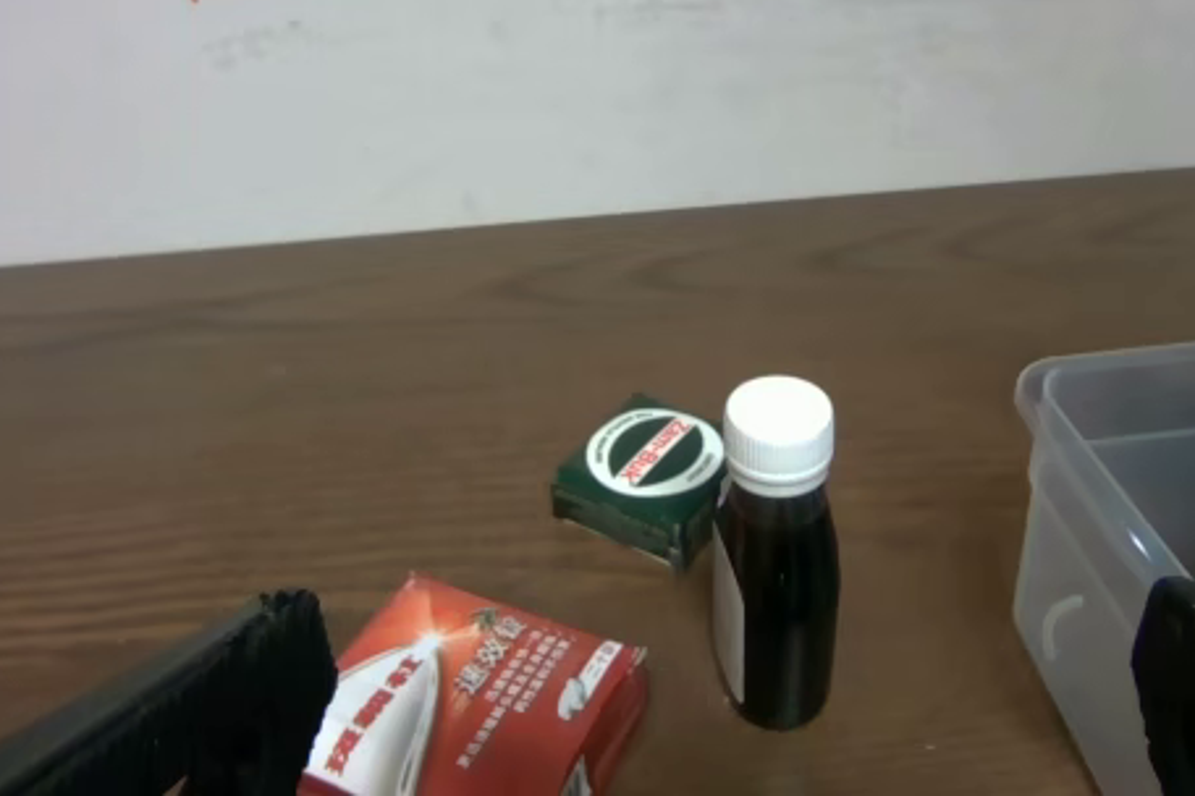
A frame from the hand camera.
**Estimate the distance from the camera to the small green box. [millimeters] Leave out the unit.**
335

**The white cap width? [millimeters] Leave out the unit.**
28

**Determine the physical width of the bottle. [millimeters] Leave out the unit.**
36

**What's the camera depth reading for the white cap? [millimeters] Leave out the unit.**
225

